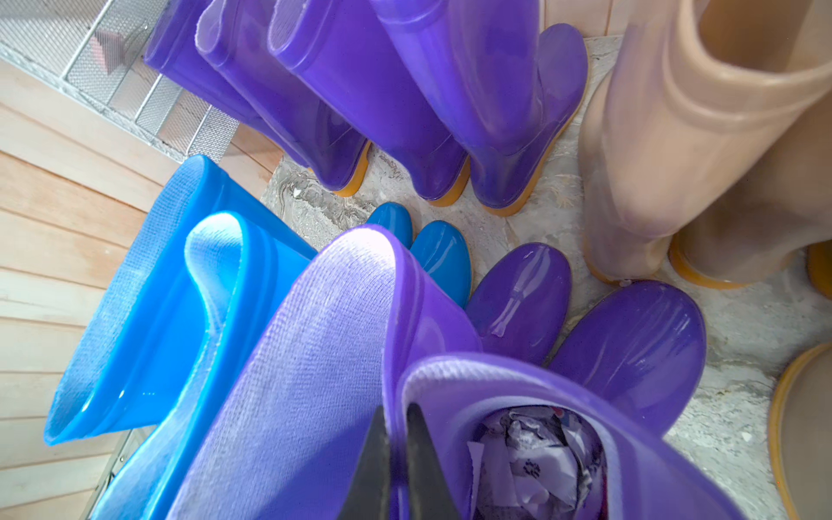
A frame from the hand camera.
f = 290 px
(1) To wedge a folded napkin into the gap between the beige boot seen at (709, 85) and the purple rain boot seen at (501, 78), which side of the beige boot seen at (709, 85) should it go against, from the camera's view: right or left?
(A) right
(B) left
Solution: B
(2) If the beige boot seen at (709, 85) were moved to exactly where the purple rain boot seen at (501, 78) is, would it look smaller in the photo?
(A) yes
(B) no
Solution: A
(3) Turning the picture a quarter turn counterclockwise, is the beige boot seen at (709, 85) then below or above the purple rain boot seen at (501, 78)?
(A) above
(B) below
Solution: A
